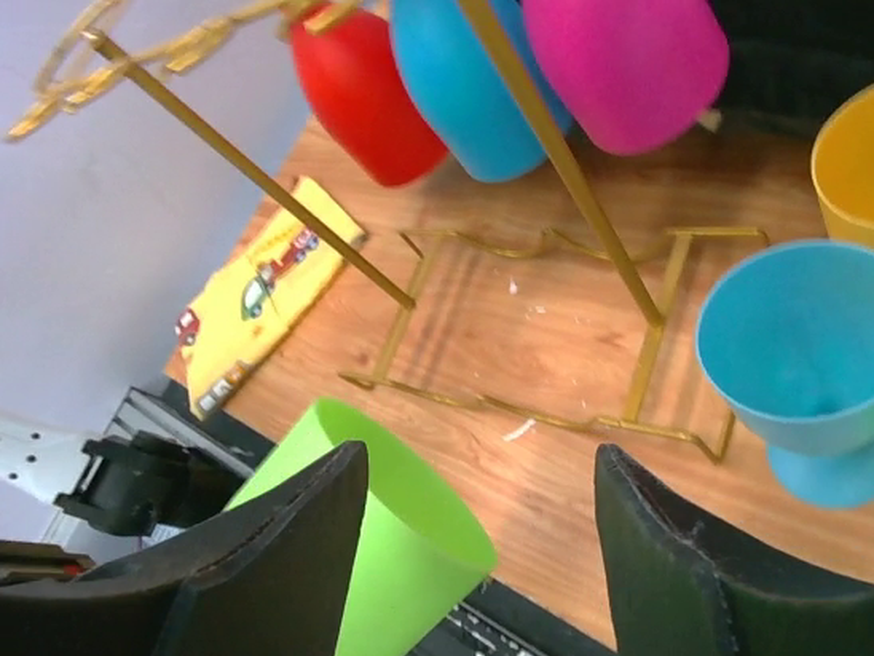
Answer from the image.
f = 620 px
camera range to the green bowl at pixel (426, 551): 0.17 metres
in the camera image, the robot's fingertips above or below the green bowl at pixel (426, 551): above
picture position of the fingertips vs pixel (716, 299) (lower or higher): lower
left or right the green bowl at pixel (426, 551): left
